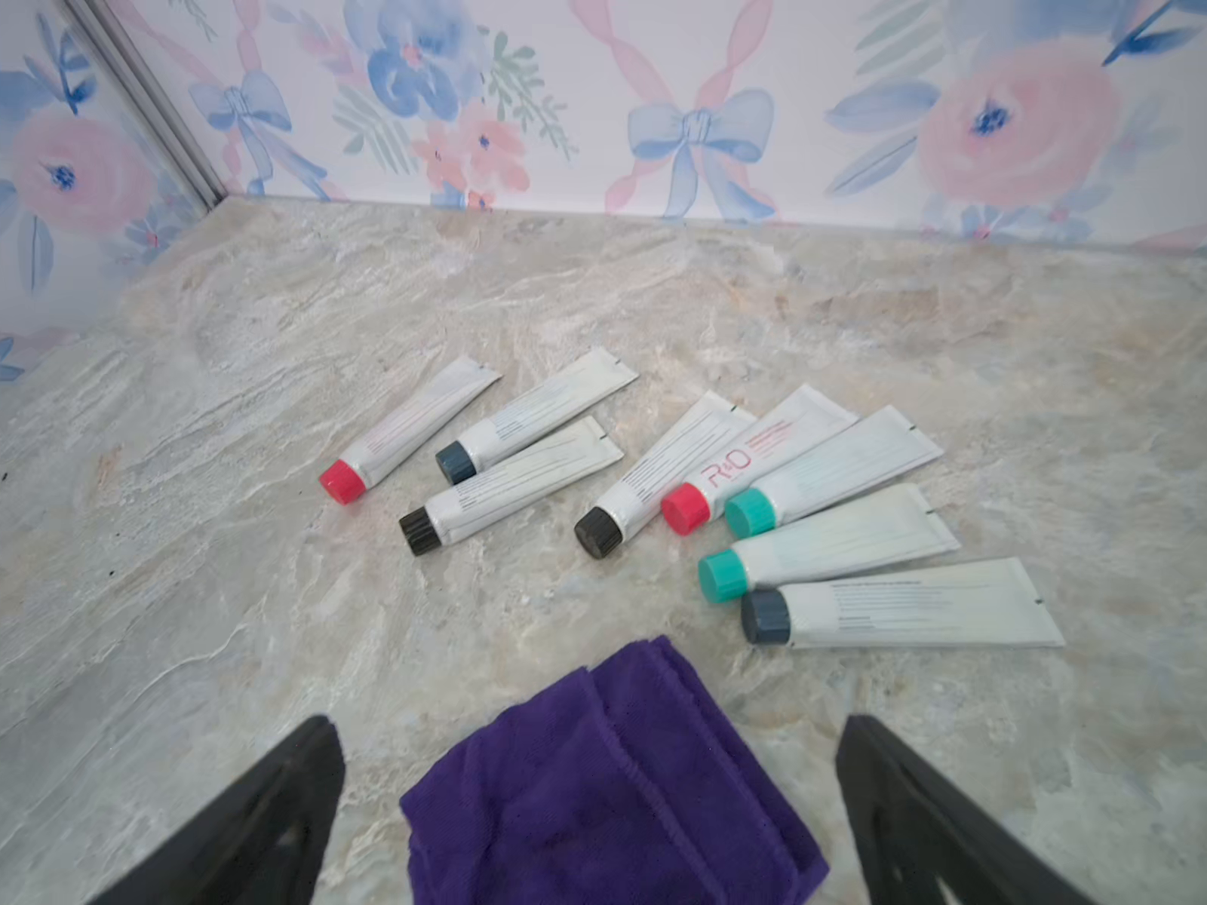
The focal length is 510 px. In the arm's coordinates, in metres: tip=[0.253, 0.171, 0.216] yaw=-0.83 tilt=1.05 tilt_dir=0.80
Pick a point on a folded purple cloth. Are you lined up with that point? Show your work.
Folded purple cloth: pixel (610, 783)
Going straight down, the gripper lands at: (648, 785)
Offset right in the picture ≈ -0.019 m
Offset up in the picture ≈ 0.001 m
Picture right, in the arm's axes = (cos(yaw), sin(yaw)) = (cos(-0.83), sin(-0.83)) = (0.675, -0.738)
Picture up, in the arm's axes = (-sin(yaw), cos(yaw)) = (0.738, 0.675)
Move = offset right × picture right + offset up × picture up = -0.019 × (0.675, -0.738) + 0.001 × (0.738, 0.675) = (-0.012, 0.015) m
New position = tip + move = (0.253, 0.171) + (-0.012, 0.015) = (0.241, 0.186) m
Length of the move = √((-0.012)² + 0.015²) = 0.019 m
Lined up (within 0.02 m)? 0.019 < 0.02, so yes
